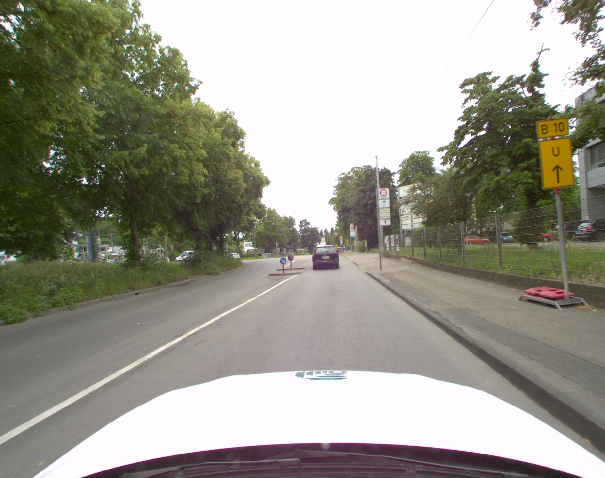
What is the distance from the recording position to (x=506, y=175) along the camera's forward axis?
39.6 ft

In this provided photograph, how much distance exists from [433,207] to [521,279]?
24.3ft

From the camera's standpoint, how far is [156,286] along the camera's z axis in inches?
596

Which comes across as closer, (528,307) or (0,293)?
(528,307)

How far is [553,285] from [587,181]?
28.5 m

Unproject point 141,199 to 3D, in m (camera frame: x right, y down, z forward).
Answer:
(-8.15, -1.93, 16.66)

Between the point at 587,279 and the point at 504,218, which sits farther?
the point at 504,218

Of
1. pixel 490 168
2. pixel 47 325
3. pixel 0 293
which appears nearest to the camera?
pixel 47 325

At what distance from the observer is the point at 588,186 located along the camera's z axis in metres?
26.5

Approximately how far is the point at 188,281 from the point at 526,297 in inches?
630

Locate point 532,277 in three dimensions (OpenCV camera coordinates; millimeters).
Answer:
(5525, 905, 7302)

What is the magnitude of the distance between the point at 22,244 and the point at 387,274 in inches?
927

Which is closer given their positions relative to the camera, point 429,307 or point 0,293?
point 429,307

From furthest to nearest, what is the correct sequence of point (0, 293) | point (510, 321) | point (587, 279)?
1. point (0, 293)
2. point (587, 279)
3. point (510, 321)

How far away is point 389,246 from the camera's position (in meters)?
26.5

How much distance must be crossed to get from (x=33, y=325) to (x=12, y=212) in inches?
351

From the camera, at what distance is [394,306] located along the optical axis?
7899mm

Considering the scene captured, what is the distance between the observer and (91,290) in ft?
37.8

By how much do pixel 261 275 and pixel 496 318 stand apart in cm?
1453

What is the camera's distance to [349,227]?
199 ft

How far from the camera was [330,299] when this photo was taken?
9367 mm

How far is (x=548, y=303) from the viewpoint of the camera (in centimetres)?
605

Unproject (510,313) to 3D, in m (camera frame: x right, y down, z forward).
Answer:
(3.94, 1.39, 5.74)
